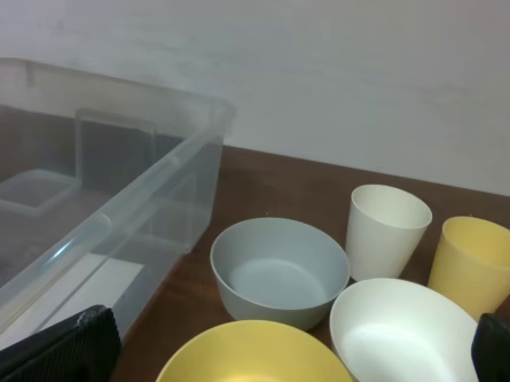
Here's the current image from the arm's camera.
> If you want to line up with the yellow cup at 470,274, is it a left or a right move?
Right for the yellow cup at 470,274.
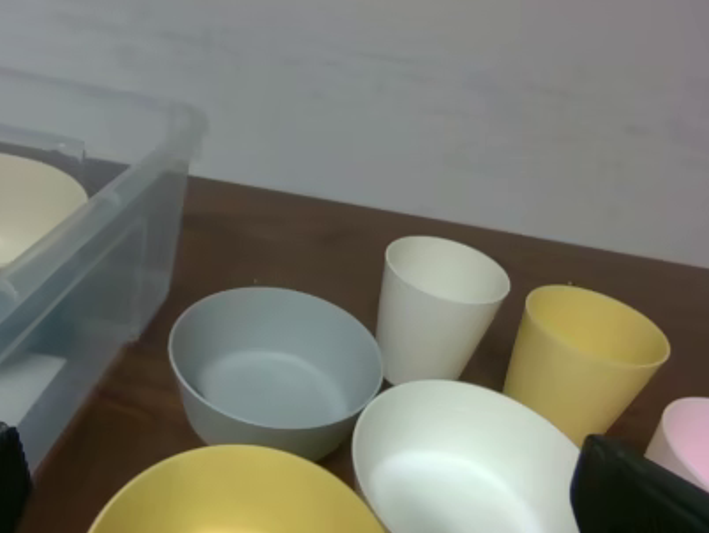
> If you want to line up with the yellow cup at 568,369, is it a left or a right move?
Right for the yellow cup at 568,369.
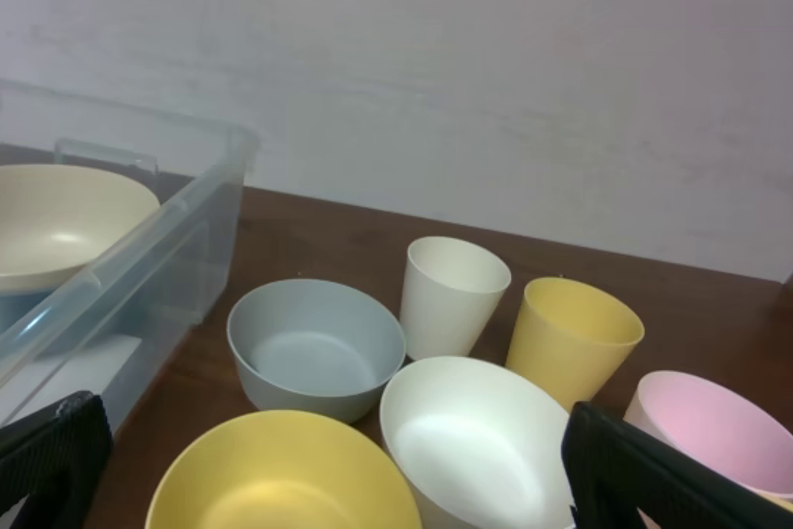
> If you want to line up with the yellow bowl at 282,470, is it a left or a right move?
Left for the yellow bowl at 282,470.
